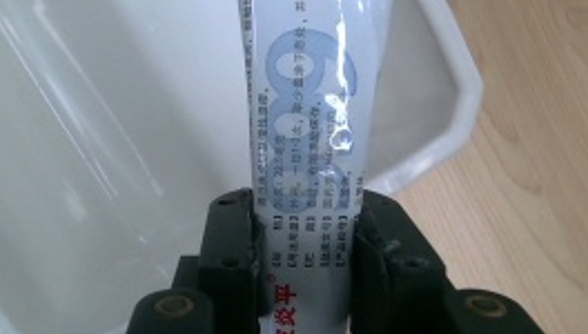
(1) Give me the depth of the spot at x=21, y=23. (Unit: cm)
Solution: 26.5 cm
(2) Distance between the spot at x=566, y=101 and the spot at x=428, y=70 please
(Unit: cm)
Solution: 8.0 cm
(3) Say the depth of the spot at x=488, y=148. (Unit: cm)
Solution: 28.5 cm
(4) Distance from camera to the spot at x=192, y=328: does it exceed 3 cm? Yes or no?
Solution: yes
